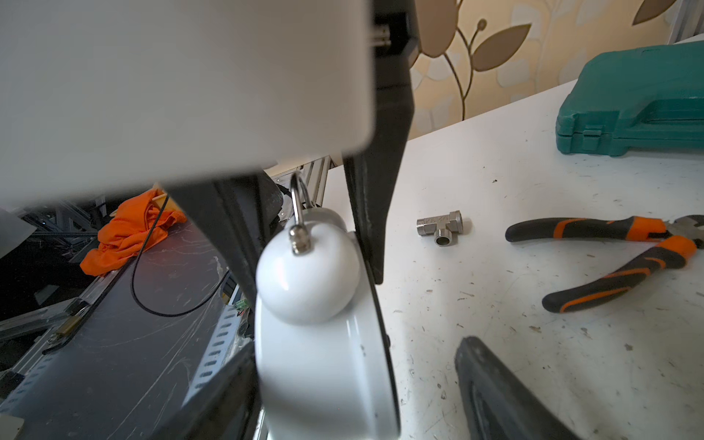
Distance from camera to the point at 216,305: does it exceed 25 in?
No.
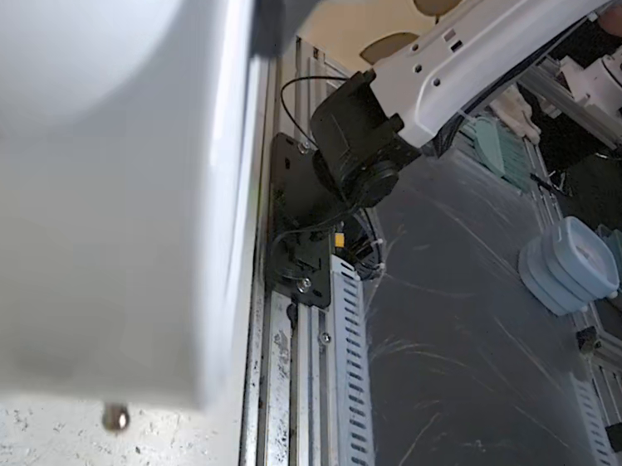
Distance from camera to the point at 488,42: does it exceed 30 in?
No.
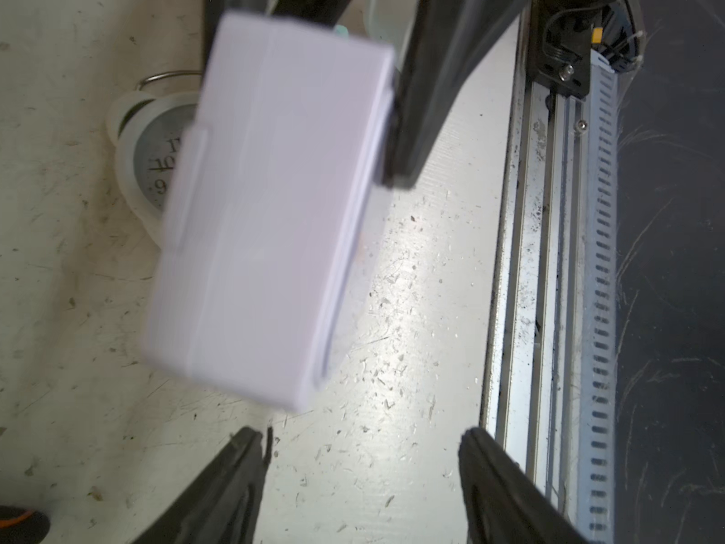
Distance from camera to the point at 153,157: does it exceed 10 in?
No.
